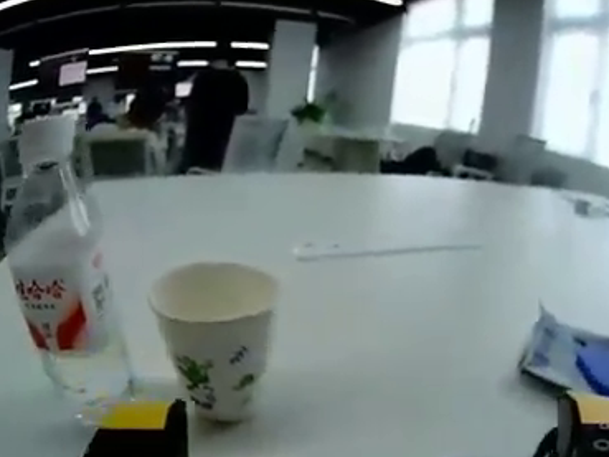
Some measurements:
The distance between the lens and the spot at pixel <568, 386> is 18.3 centimetres.
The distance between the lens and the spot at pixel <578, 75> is 188.8 centimetres.
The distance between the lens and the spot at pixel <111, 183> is 85.5 centimetres.
